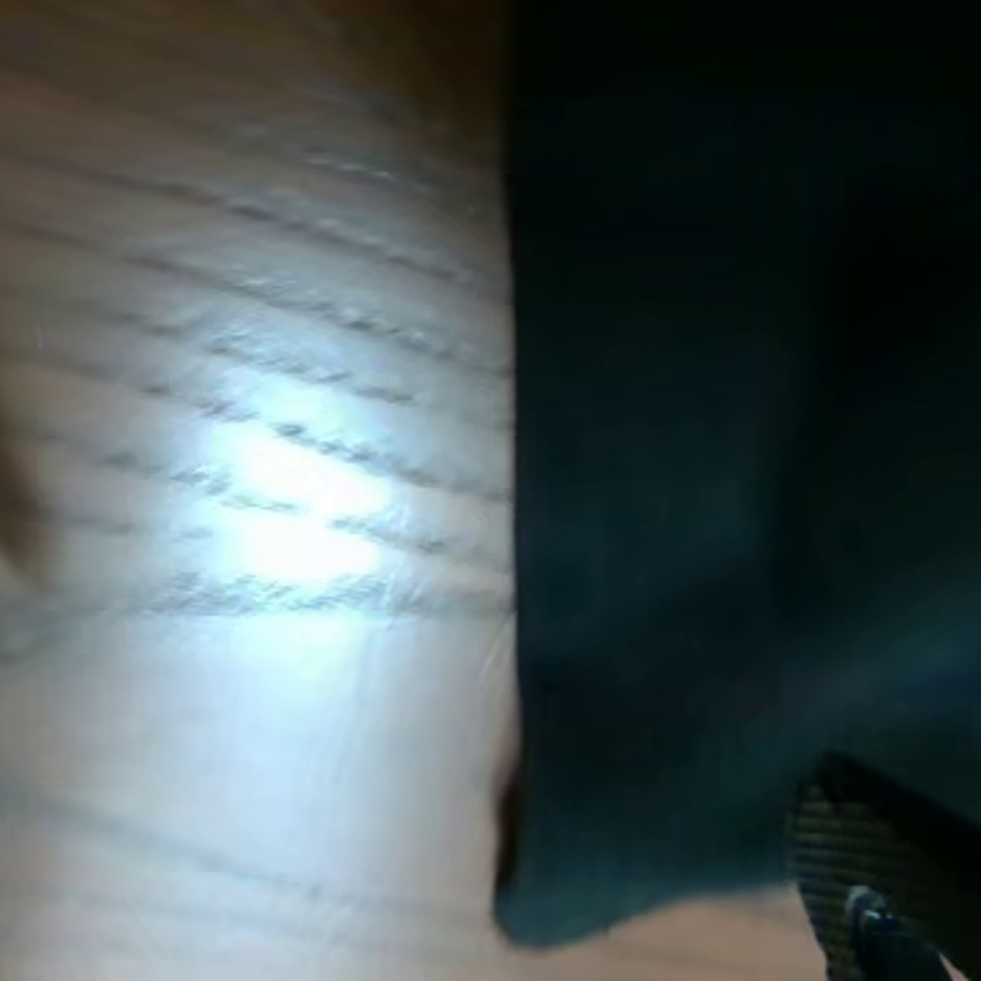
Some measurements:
Does the TCP fall short of the black fabric at (881, 208) after 1 cm along its heading?
Answer:
Yes.
What vertical offset, in the gripper frame, lies between the black fabric at (881, 208) and the gripper's approach axis, in cm?
Answer:
Up 5.9 cm.
Whether the black fabric at (881, 208) is to the gripper's right.
Answer:
Yes.
